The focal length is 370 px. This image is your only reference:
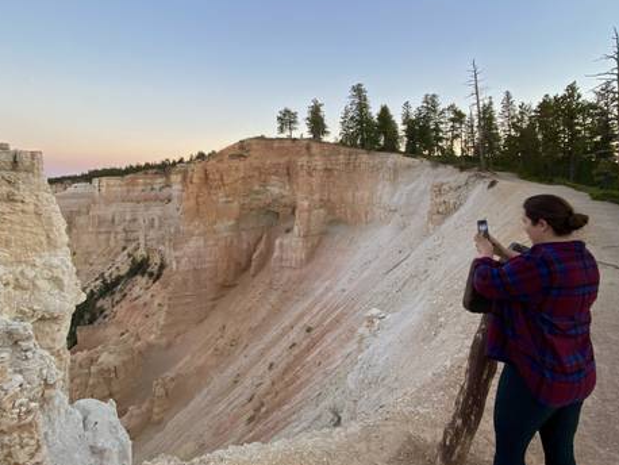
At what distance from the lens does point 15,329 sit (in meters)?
6.72

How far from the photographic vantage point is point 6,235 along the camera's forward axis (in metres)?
10.3

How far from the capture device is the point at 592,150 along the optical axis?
27730 mm

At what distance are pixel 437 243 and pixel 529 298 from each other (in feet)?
47.1

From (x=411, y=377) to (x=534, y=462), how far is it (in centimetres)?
308

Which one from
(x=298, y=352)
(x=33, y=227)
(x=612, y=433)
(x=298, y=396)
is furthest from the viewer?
(x=298, y=352)

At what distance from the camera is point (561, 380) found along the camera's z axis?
1998mm

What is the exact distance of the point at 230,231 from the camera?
31.0m

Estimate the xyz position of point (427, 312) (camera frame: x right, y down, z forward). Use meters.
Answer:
(3.16, 2.05, 9.55)

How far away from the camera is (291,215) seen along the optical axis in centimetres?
3063

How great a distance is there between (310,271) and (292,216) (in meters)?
5.66

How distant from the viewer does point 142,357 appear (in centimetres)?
2846

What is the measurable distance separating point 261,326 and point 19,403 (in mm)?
21079

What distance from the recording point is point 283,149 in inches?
1157

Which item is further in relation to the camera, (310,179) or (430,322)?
(310,179)

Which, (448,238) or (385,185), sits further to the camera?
(385,185)

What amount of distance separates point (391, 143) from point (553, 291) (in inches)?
1591

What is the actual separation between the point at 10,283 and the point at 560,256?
1131 centimetres

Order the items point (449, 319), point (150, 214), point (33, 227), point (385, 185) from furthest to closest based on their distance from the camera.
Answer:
point (150, 214) > point (385, 185) > point (33, 227) > point (449, 319)

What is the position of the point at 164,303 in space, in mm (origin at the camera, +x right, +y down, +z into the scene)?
(-10780, 5177, 30669)

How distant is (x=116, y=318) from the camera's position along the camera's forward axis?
109 ft

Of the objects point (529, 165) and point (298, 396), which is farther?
point (529, 165)

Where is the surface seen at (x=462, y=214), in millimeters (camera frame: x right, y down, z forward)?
(7276, -906, 16463)
